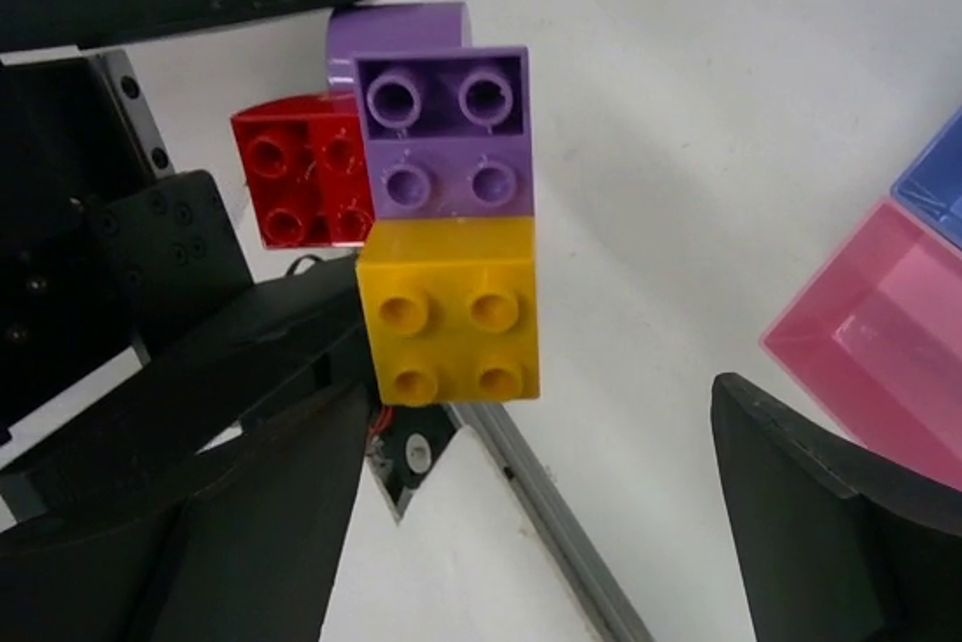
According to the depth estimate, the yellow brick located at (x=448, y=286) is 123 millimetres from the camera.
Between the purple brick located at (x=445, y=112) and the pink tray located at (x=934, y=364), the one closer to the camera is the purple brick.
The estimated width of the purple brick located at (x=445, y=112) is 31 millimetres.
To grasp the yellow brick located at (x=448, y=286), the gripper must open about 32 millimetres.
